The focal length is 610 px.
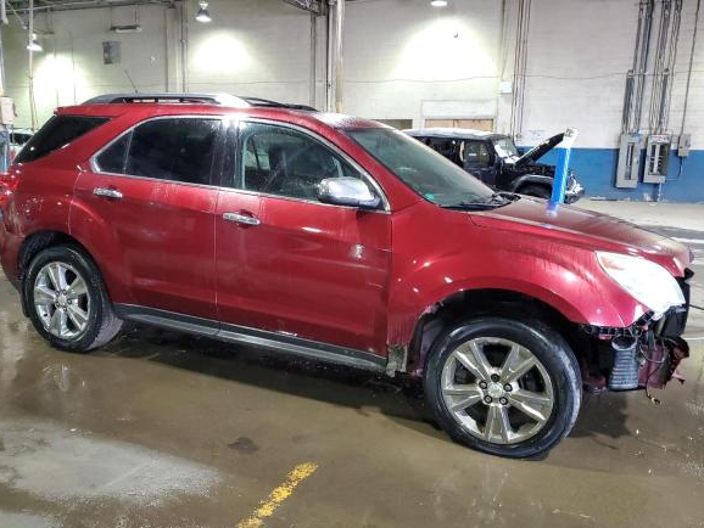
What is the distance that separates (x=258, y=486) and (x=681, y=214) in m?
13.5

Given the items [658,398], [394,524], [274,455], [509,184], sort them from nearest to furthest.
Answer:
[394,524]
[274,455]
[658,398]
[509,184]

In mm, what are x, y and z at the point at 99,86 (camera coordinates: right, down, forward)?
(-9174, -6430, 22444)

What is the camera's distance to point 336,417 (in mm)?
3461

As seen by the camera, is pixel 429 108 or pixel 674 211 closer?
pixel 674 211

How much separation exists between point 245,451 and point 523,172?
30.9 ft

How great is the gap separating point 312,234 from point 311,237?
0.02m

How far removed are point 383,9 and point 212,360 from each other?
53.3 feet

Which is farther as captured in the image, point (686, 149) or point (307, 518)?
point (686, 149)

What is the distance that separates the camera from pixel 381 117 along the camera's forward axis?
1889cm

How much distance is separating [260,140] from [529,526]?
2438 mm

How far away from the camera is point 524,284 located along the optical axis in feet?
9.30

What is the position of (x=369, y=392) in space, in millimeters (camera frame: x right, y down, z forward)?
(110, 802, 3819)

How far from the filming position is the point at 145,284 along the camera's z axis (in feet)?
12.7

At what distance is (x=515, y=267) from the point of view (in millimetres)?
2859

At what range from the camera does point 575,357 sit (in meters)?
2.92

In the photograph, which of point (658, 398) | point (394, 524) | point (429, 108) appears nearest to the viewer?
point (394, 524)

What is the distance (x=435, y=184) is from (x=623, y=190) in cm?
1512

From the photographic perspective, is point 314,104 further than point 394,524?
Yes

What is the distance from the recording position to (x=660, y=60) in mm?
15621

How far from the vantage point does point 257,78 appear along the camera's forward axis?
65.5ft

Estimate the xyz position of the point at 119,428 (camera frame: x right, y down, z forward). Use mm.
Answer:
(-1240, 883, 3279)

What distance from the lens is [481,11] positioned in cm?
1708
